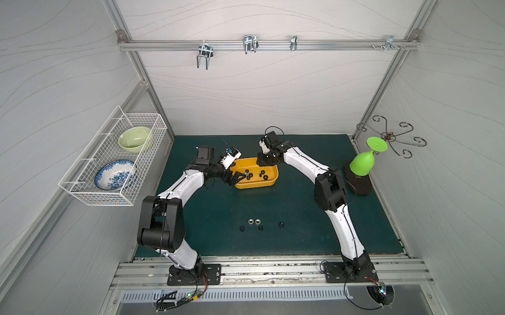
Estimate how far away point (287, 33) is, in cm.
80.7
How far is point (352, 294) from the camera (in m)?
0.714
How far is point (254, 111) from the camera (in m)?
1.143
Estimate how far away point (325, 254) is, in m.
0.803
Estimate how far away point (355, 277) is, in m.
0.682
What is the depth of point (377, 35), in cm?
83.0
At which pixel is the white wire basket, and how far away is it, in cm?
(114, 167), 64.9 cm
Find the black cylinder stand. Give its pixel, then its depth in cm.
(365, 184), 99.8 cm
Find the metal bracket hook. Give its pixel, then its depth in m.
(390, 42), 0.780 m
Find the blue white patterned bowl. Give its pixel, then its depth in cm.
(115, 176), 65.5 cm
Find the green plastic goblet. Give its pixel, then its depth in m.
(362, 164), 0.803 m
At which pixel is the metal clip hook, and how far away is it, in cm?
(251, 45), 77.9 cm
